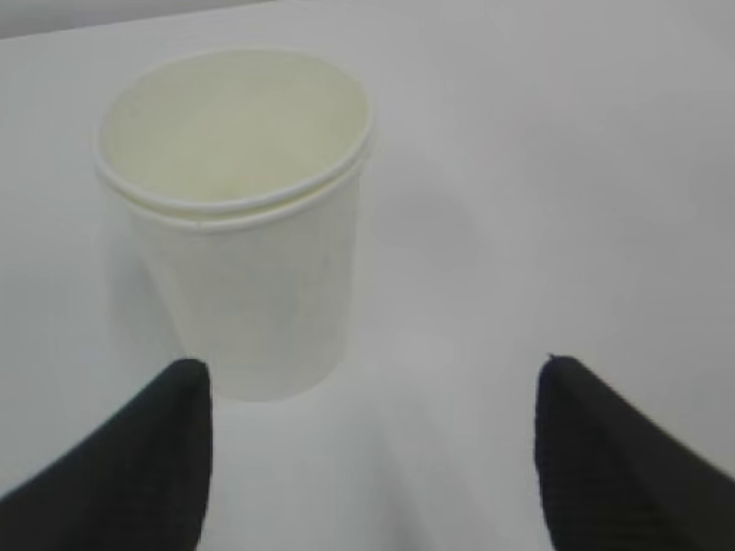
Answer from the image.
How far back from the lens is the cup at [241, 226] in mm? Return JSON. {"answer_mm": 160}
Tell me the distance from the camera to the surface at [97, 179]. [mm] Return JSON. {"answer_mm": 303}
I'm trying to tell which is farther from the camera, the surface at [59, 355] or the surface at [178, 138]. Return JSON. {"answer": "surface at [59, 355]"}
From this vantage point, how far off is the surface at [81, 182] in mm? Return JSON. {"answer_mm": 301}
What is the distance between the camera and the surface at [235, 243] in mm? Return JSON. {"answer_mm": 165}
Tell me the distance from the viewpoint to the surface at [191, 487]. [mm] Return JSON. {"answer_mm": 106}
